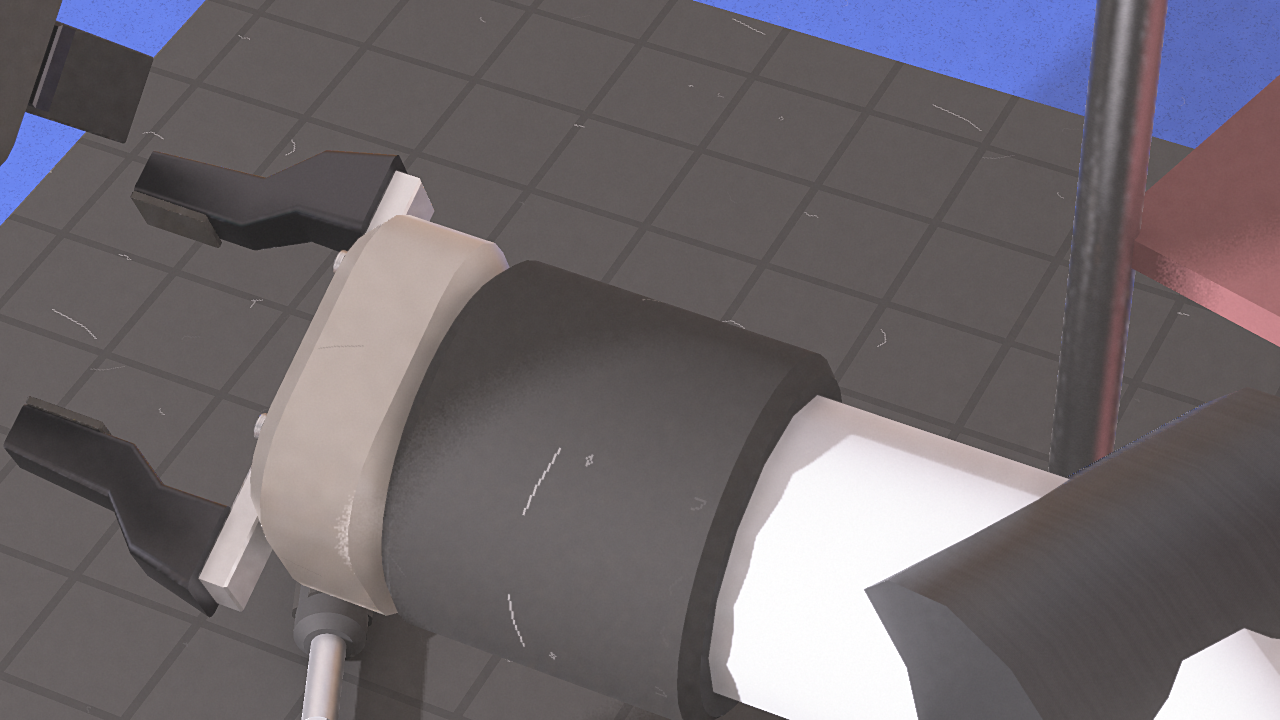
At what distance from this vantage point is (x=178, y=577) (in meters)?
0.659

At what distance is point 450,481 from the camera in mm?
634

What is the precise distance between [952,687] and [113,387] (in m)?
0.483

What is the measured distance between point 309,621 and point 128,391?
12.1 centimetres

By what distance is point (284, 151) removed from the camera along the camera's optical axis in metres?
1.117

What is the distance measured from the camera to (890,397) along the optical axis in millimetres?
1039

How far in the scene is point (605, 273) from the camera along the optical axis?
107.7 centimetres

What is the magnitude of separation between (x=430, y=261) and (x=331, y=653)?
31.3cm

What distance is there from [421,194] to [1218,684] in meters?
0.186

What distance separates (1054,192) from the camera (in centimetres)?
110.2

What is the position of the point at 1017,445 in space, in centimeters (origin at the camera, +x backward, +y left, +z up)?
(-102.5, -10.6, -2.4)

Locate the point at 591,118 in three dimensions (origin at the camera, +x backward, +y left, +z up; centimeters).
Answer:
(-112.8, 1.5, 7.4)

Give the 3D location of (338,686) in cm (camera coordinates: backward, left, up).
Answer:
(-94.5, 7.8, -8.4)

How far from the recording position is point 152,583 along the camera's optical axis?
988 millimetres

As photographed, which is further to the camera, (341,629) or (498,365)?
(341,629)

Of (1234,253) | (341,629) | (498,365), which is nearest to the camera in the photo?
(498,365)

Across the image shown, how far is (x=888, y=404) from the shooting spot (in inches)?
40.81

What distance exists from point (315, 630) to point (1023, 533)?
1.229ft

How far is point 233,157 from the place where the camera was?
1.115m

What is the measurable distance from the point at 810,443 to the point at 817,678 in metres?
0.041

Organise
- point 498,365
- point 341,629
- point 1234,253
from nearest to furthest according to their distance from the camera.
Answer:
point 498,365 < point 1234,253 < point 341,629

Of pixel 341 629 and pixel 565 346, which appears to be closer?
pixel 565 346
